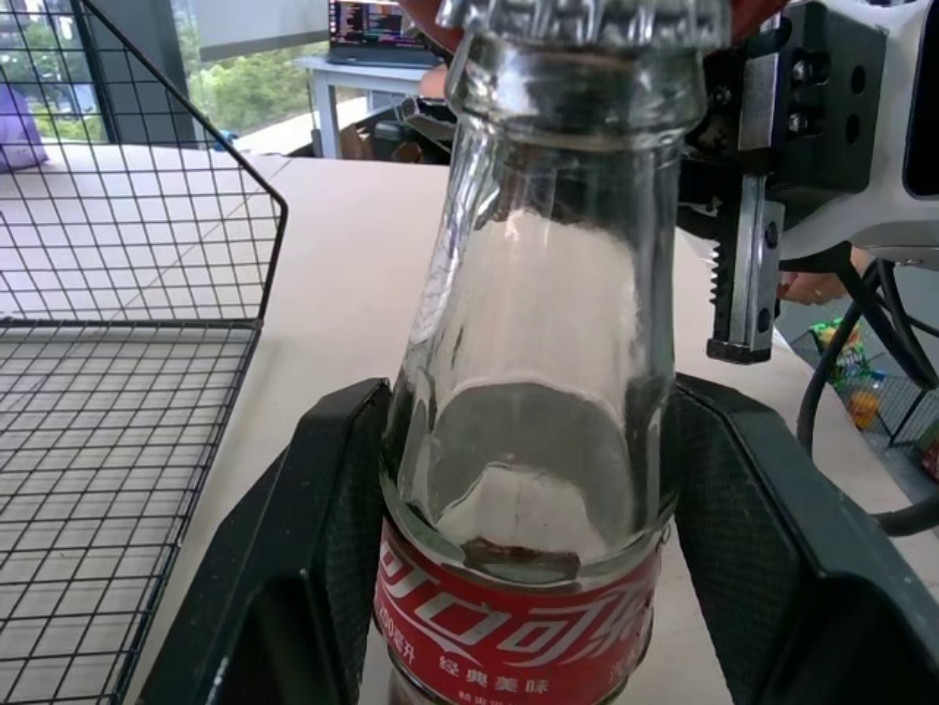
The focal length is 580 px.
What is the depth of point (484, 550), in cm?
7.6
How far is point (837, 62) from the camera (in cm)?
11.7
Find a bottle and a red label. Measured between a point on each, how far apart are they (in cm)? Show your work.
Bottle: at (474, 554), depth ≈ 7.6 cm
Red label: at (480, 645), depth ≈ 8.1 cm
Difference across the image ≈ 1.5 cm
Depth difference = 8.1 - 7.6 = 0.5 cm
Total distance = sqrt(difference across the image^2 + depth difference^2) = sqrt(1.5^2 + 0.5^2) = 1.6 cm
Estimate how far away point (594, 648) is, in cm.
8.1
